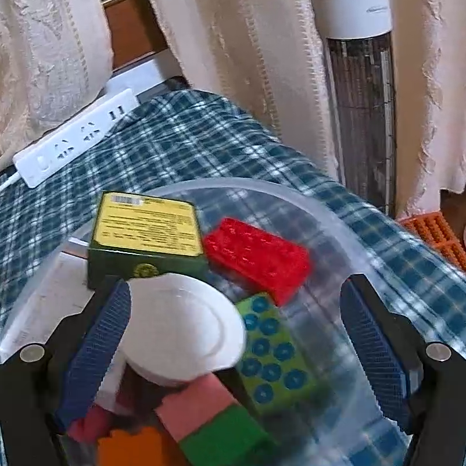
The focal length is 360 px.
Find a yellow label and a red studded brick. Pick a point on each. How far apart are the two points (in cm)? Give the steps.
Yellow label: pixel (149, 236), depth ≈ 19.3 cm
Red studded brick: pixel (259, 256), depth ≈ 19.6 cm
Offset in the image plane ≈ 6.2 cm
Depth offset = 19.6 − 19.3 = 0.3 cm
Total distance = √(offset in the image plane² + depth offset²) = √(6.2² + 0.3²) = 6.2 cm
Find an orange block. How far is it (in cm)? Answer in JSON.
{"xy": [137, 454], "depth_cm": 11.4}
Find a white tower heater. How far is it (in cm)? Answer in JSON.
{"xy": [358, 79], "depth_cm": 51.3}
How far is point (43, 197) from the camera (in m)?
0.374
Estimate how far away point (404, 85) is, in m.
0.702
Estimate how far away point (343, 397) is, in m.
0.139
